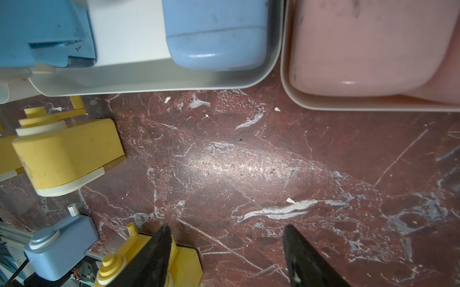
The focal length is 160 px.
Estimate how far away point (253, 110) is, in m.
0.166
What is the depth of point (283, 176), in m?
0.180
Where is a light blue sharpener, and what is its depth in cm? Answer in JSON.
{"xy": [56, 248], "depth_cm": 26.6}
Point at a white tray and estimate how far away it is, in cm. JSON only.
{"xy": [147, 76], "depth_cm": 16.9}
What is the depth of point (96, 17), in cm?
17.7
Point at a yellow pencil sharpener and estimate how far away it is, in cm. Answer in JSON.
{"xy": [64, 156], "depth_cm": 16.7}
